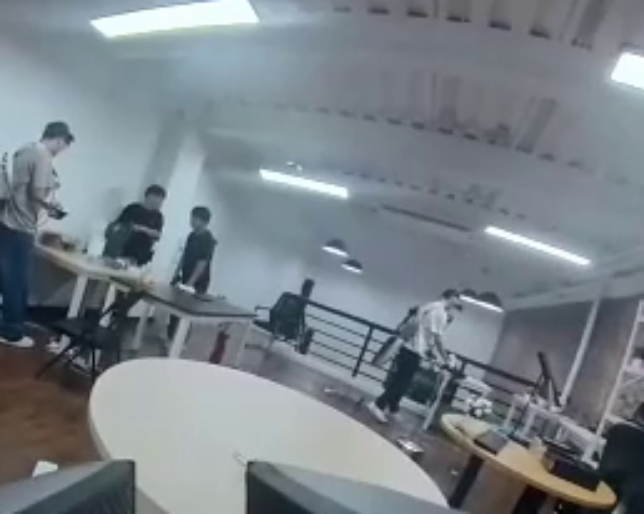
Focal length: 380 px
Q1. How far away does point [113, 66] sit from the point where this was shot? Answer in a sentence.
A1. From the lens, point [113, 66] is about 2.53 m away.

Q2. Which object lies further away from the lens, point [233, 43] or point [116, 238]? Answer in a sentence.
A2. From the camera's viewpoint, the farther of point [233, 43] and point [116, 238] is point [116, 238].

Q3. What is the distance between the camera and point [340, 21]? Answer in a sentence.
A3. Measured from the camera, point [340, 21] is 2.05 m away.

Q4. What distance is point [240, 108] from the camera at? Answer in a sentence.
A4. The camera depth at point [240, 108] is 3.44 m.

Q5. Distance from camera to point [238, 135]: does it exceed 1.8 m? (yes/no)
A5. yes

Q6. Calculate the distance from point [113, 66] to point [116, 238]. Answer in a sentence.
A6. Measured in 3D, the distance from point [113, 66] to point [116, 238] is 1.41 m.

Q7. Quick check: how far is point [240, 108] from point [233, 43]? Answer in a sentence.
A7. Point [240, 108] and point [233, 43] sit about 1.18 m from each other.

